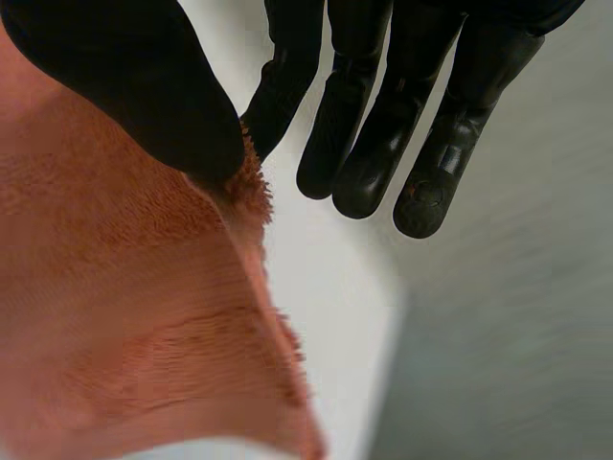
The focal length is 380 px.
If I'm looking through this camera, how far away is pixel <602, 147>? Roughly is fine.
about 0.52 m

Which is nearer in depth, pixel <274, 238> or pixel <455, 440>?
pixel <274, 238>

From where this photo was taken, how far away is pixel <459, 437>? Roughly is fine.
about 0.79 m

